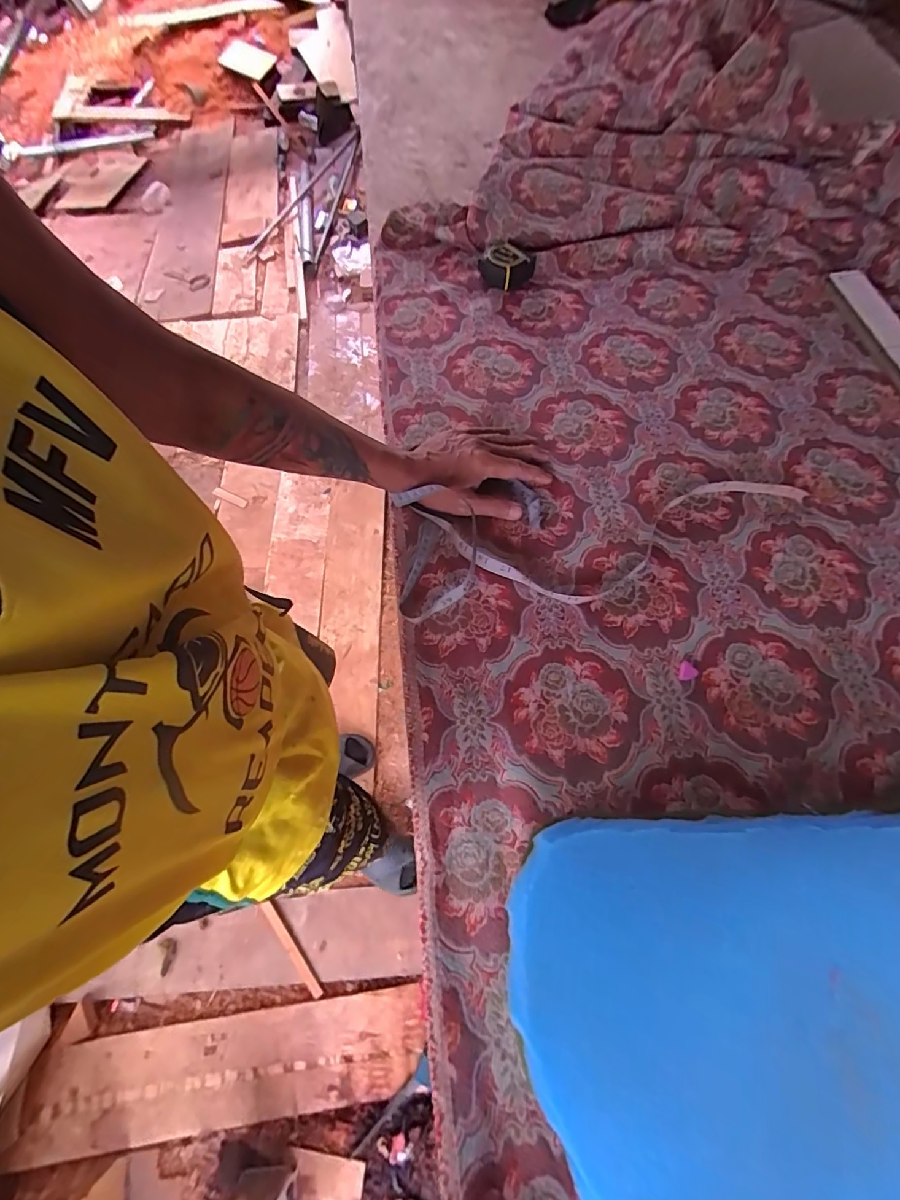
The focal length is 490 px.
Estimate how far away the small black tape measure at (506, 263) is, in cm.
71.3
